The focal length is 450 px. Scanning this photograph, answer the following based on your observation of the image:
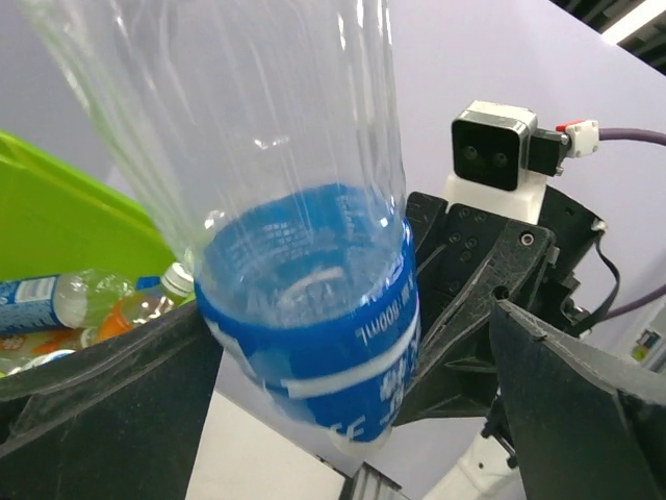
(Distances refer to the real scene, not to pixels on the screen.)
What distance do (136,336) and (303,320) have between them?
0.04 metres

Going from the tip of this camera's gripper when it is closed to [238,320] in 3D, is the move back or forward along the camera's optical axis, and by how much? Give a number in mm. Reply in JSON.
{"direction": "back", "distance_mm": 38}

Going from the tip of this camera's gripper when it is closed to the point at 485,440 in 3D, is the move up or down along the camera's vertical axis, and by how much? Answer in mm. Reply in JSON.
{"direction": "down", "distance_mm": 224}

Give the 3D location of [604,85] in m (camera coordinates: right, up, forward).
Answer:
(0.467, 0.283, 0.737)

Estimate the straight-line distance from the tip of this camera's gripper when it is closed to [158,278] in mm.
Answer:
391

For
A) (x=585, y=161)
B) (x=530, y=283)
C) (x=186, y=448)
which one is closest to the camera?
(x=186, y=448)

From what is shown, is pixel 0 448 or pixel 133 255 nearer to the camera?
pixel 0 448

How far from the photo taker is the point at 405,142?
0.82 metres

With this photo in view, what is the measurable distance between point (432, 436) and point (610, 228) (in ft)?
1.69

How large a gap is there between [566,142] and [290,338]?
0.658 feet

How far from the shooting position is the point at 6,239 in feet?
1.66

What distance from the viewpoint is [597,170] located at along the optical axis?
758 mm

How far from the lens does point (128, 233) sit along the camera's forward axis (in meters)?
0.50

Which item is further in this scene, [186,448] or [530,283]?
[530,283]

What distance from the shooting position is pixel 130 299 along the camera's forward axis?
0.45 m

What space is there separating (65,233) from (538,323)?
51.9 cm

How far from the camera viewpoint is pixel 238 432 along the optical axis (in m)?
0.83

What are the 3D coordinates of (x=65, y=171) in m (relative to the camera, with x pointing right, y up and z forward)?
(-0.276, 0.081, 0.487)

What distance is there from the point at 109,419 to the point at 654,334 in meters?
0.91

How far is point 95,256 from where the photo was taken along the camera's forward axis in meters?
0.51

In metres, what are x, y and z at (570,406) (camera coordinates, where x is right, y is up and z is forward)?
(0.046, -0.030, 0.082)

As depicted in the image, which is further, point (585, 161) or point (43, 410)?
point (585, 161)

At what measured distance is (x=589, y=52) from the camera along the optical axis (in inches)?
28.89

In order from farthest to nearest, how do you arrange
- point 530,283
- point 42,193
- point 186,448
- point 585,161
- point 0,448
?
point 585,161 → point 42,193 → point 530,283 → point 186,448 → point 0,448

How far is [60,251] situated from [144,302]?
0.14 metres

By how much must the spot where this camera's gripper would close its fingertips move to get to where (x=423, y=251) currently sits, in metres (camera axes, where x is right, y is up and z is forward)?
(0.042, 0.018, 0.095)

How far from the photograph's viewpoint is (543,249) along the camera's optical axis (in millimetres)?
214
